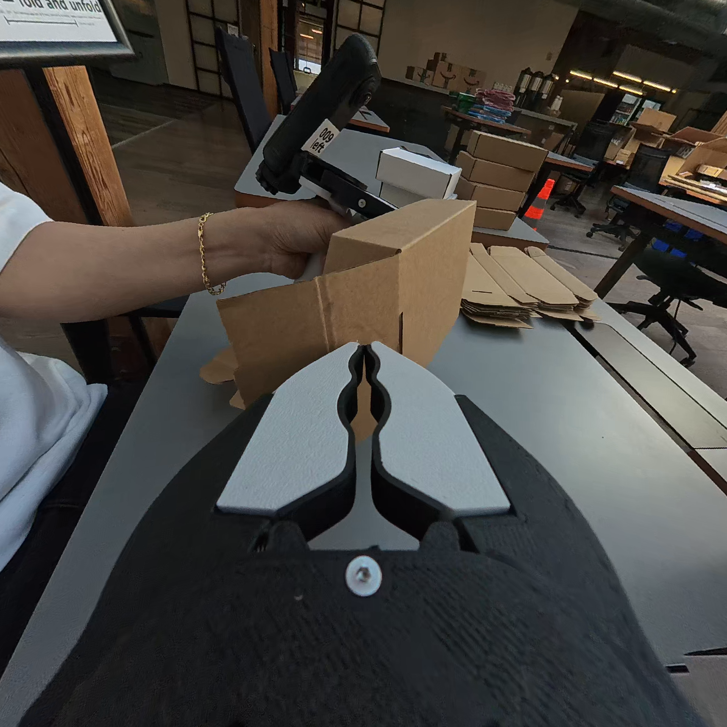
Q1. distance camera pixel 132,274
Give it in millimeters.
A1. The camera is 280 mm from pixel 132,274.

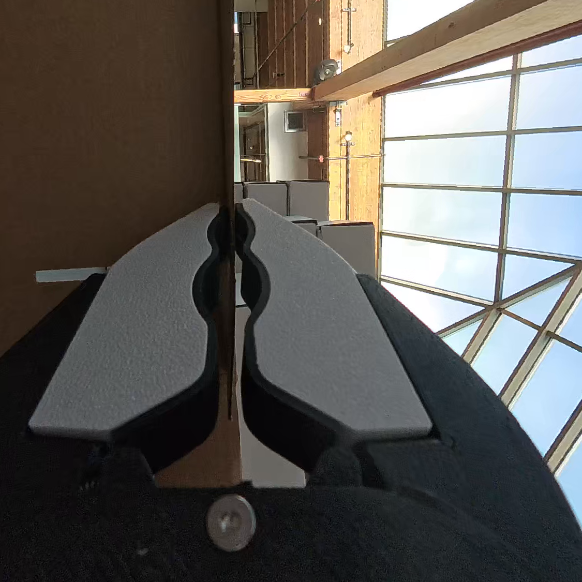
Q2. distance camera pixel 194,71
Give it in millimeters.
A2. The camera is 131 mm from pixel 194,71.

